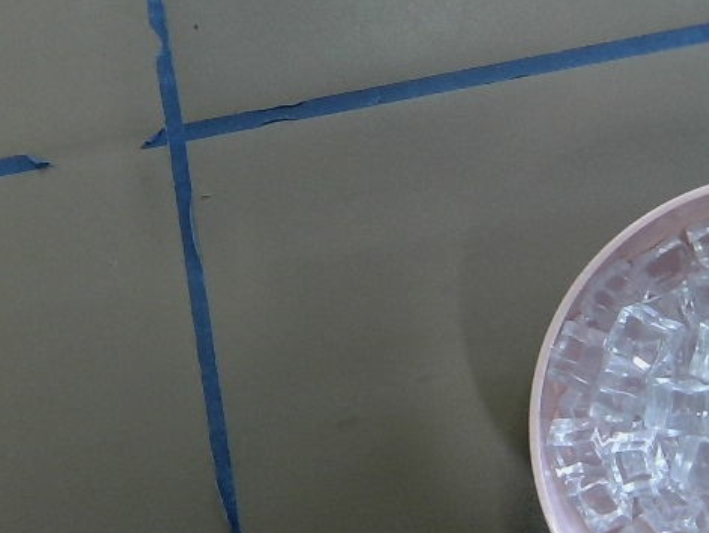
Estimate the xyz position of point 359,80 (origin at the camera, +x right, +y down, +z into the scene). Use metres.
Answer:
(0.002, -0.102, 0.378)

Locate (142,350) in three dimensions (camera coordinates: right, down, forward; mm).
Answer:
(-117, 46, 386)

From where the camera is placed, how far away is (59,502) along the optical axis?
0.389 m

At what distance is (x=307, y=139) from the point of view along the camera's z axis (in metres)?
0.380

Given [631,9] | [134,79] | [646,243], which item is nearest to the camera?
[646,243]

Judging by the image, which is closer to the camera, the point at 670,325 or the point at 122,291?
the point at 670,325

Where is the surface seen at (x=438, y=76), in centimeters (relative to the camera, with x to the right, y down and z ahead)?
(4.6, -10.3, 37.4)

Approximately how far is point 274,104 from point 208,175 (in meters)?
0.054

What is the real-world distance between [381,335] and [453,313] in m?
0.040

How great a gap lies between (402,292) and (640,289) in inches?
4.69

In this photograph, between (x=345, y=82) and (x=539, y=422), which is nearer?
(x=539, y=422)

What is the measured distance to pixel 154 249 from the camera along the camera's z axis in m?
0.387

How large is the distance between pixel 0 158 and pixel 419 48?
244 mm

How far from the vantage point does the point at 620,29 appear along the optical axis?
1.199ft

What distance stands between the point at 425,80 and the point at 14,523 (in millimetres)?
333

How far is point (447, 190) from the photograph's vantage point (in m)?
0.372

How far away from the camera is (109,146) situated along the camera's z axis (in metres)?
0.390

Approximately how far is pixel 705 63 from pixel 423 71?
14.7 centimetres

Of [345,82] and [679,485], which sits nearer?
[679,485]

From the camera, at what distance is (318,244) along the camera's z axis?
0.378 metres

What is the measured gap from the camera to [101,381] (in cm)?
38.8

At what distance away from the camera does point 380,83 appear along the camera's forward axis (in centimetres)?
37.7

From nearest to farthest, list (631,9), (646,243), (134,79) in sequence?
(646,243), (631,9), (134,79)
